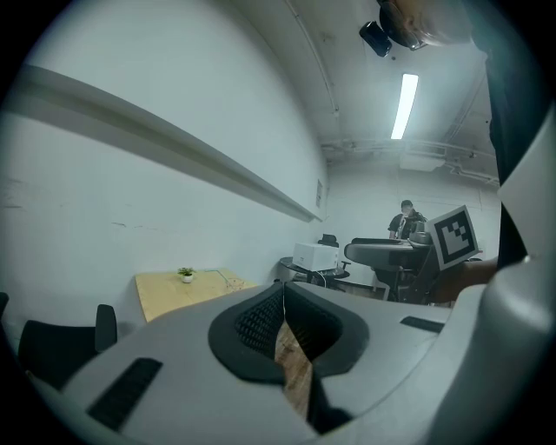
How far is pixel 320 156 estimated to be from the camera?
8.469 feet

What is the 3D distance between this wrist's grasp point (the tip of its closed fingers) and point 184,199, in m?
0.832

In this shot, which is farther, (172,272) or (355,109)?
(355,109)

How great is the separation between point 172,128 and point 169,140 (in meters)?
0.133

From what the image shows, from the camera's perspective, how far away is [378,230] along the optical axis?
2.610 meters

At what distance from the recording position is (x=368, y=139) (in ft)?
6.992

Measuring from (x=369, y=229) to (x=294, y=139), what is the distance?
256.8 centimetres

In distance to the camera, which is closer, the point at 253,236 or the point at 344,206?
the point at 253,236

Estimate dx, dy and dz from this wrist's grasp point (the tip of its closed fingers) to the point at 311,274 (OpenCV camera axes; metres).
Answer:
(0.302, 0.462, 1.103)

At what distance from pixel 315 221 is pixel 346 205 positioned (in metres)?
0.932

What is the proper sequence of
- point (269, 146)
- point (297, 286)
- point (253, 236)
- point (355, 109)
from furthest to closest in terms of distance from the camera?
1. point (355, 109)
2. point (253, 236)
3. point (269, 146)
4. point (297, 286)

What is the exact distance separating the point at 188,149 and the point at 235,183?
43.5 centimetres

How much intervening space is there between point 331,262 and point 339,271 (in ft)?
0.462

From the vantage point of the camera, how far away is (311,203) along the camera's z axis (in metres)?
2.207

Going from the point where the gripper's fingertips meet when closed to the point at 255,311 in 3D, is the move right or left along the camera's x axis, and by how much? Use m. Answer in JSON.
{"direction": "left", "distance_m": 0.023}

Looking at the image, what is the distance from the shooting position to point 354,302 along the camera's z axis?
68 millimetres

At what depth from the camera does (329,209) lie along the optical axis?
10.519ft

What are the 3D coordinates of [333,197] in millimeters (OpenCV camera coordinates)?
(1371, -615, 3202)

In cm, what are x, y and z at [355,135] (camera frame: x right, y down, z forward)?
(151.3, -172.7, 212.1)

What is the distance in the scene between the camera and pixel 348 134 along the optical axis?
214.8 cm

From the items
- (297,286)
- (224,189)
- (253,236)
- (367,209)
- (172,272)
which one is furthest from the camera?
(367,209)

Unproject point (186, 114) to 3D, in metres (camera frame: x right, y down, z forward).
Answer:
(-0.458, -0.528, 0.453)

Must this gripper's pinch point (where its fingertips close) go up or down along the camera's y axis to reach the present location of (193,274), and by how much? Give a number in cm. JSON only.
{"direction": "down", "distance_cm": 27.3}

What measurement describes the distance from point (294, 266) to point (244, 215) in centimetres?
73.9

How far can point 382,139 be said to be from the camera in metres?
2.005

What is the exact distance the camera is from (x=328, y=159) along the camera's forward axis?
3174 mm
